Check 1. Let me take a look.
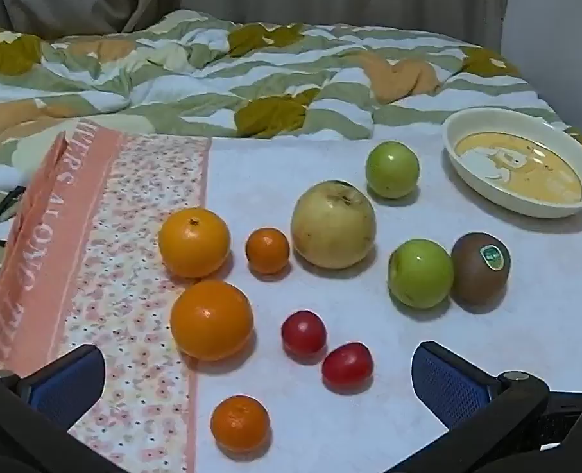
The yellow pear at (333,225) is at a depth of 0.37 m.
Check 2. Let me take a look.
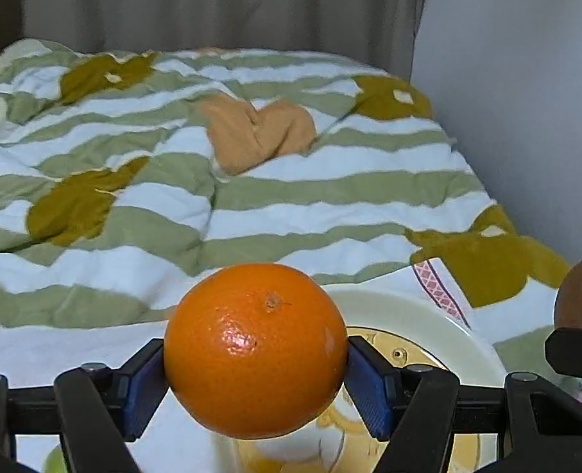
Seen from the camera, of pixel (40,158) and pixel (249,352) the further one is pixel (40,158).
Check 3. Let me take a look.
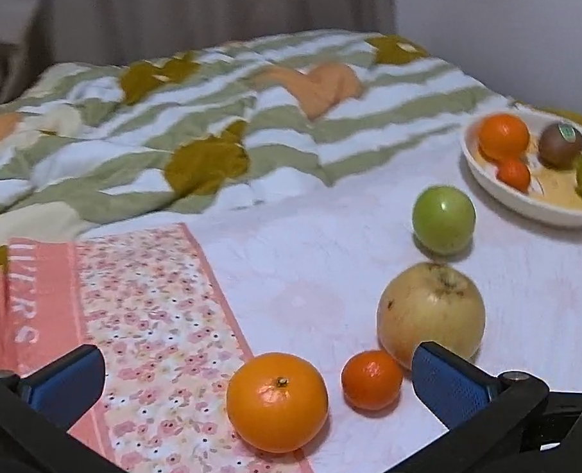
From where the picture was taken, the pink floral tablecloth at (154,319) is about 0.34 m away.
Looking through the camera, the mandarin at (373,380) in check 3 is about 0.27 m away.
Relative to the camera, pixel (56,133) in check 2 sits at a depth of 0.82 m.
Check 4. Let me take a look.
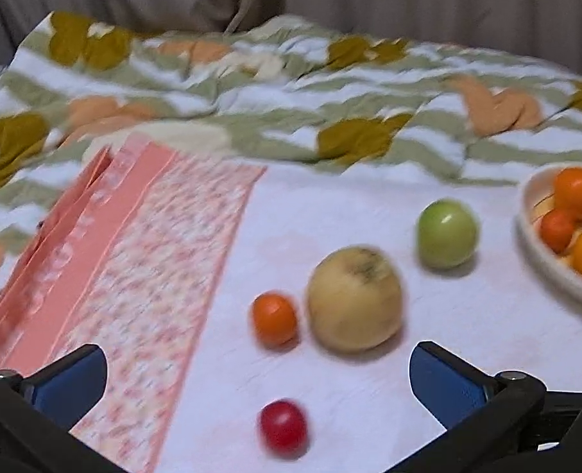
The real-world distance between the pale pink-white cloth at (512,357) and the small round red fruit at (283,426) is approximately 0.18 m.
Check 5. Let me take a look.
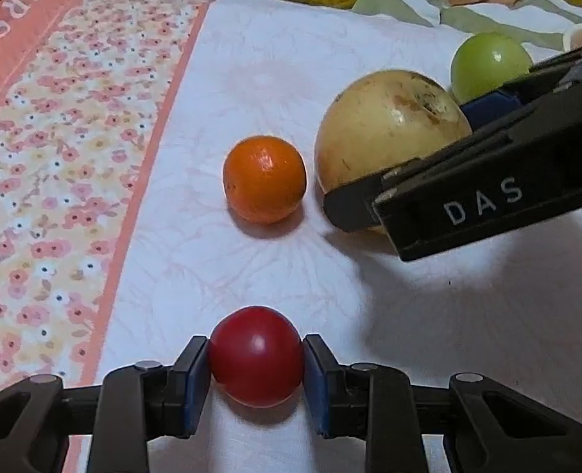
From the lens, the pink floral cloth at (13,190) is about 0.21 m away.
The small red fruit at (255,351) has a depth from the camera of 0.14 m.
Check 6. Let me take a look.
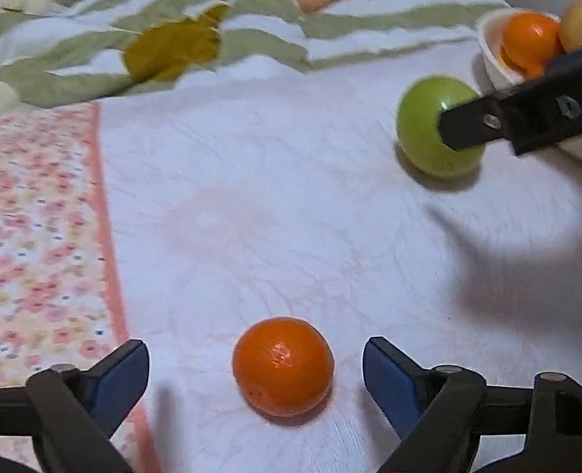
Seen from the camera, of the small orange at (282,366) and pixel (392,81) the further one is pixel (392,81).
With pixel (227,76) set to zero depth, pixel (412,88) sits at -0.32 m.
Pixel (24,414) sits 0.08 m from the camera.
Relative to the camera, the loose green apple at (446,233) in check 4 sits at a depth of 0.37 m.
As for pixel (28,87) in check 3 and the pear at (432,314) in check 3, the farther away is pixel (28,87) in check 3.
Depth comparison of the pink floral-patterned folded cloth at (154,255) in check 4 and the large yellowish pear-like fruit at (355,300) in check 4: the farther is the pink floral-patterned folded cloth.
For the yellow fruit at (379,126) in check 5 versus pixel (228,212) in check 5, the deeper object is pixel (228,212) in check 5.
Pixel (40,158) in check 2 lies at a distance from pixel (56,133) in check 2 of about 0.08 m.
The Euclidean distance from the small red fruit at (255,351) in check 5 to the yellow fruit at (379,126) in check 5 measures 0.10 m.
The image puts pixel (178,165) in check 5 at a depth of 0.23 m.
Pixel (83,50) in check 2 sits 1.19 m from the camera.
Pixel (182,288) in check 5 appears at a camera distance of 0.19 m.
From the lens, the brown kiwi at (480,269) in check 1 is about 0.35 m away.
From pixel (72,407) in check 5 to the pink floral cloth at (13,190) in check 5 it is 0.16 m.
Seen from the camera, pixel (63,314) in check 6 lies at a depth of 0.20 m.
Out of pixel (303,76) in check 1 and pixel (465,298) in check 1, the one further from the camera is pixel (303,76) in check 1.
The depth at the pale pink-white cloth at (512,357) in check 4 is 0.32 m.
